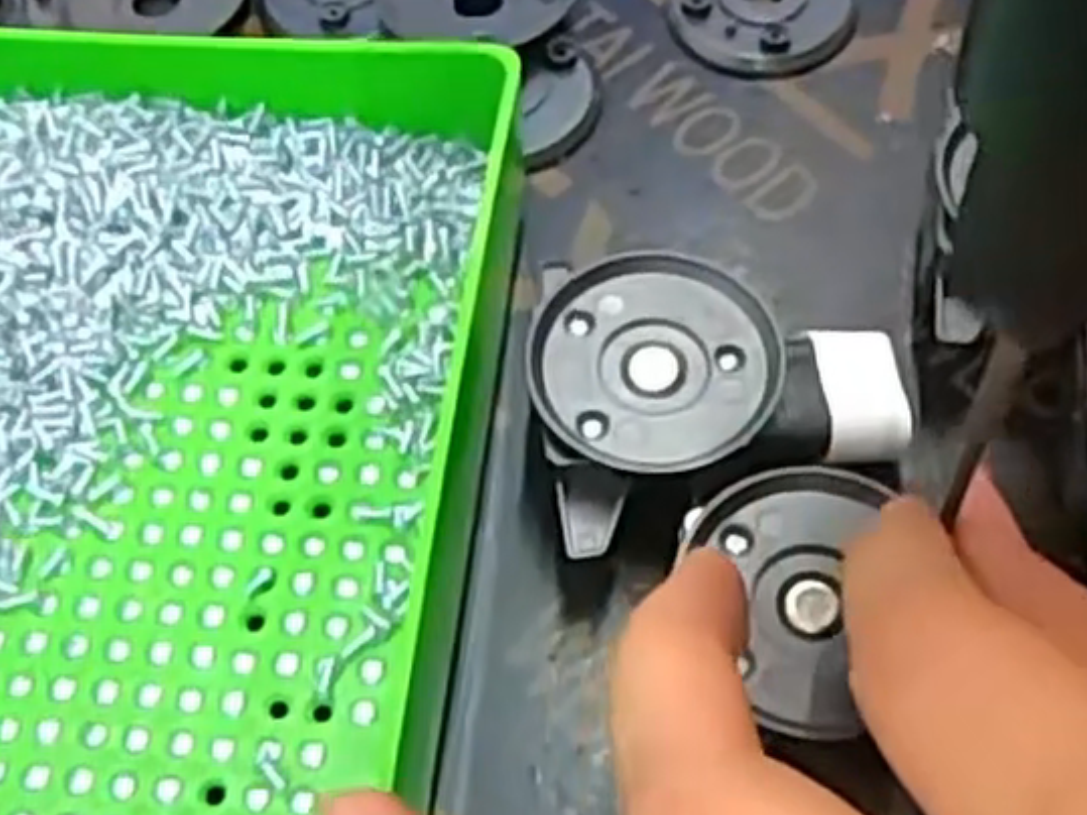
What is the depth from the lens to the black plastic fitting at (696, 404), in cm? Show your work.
Edge pixels: (536, 420), (892, 341)
Real size across the line of sight ≈ 6.5 cm
Apparent size = sqrt((892 - 536)^2 + (420 - 341)^2) = 365 px
Focal length ≈ 1370 px
Depth = focal length * real size / apparent size = 1370 * 6.5 / 365 = 24.4 cm
